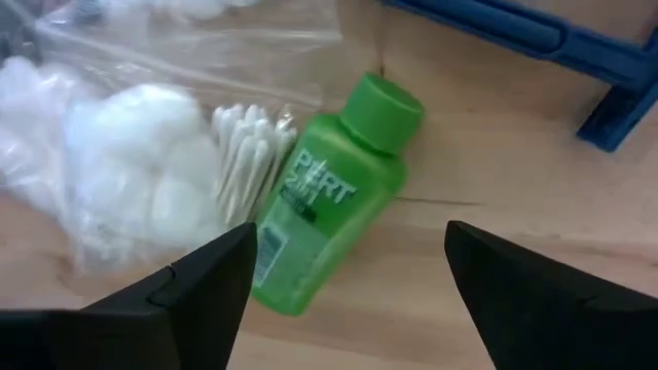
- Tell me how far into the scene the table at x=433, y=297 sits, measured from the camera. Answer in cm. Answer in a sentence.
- Relative to the camera, the table at x=433, y=297 sits at a depth of 14.0 centimetres.
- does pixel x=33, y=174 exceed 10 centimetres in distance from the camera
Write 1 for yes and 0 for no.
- 1
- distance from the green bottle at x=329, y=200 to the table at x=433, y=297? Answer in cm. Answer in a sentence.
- Measured point to point, the green bottle at x=329, y=200 and the table at x=433, y=297 are 6.9 centimetres apart.
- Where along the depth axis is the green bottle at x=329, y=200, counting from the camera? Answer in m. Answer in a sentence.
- From the lens, the green bottle at x=329, y=200 is about 0.108 metres away.
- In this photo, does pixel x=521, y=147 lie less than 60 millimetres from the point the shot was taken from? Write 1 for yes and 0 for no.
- 0
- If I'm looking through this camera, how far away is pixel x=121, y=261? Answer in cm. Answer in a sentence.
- Relative to the camera, pixel x=121, y=261 sits at a depth of 14.3 centimetres.
